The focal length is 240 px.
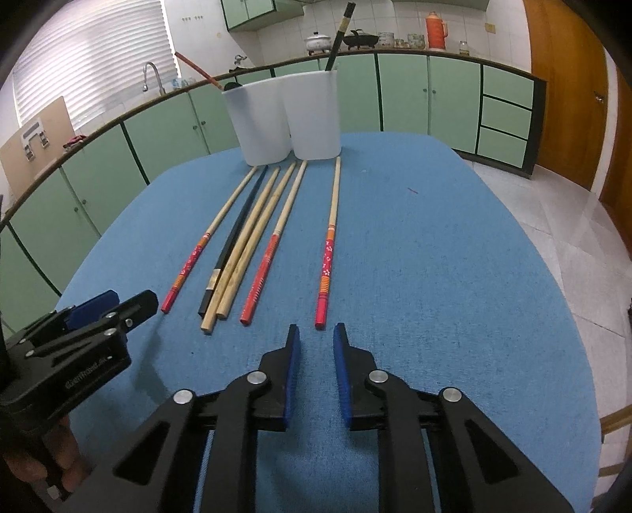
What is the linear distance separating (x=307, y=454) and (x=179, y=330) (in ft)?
0.380

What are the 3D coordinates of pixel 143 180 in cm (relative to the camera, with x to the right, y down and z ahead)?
(-102.1, -52.4, 110.6)

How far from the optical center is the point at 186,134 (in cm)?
121.8

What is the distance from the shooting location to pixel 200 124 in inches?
49.91

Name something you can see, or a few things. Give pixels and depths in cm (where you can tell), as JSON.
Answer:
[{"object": "white two-cup holder", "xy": [284, 118], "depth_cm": 27.0}, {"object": "black chopstick", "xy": [339, 31]}]

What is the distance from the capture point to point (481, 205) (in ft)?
0.633

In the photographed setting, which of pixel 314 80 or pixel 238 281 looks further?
pixel 314 80

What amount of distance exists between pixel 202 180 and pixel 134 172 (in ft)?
3.922

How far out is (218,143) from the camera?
1.450m

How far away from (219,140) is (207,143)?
96 millimetres

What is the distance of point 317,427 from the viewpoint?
9.5 centimetres

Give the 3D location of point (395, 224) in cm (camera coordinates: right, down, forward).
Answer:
(6.5, -3.5, 18.6)

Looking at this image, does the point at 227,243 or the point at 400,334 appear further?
the point at 227,243

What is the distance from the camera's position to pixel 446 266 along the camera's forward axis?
15.0 centimetres

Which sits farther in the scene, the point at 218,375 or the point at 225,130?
the point at 225,130

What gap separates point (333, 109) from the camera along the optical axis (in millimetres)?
250

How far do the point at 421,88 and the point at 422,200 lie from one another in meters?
1.616

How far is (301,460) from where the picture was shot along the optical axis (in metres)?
0.084
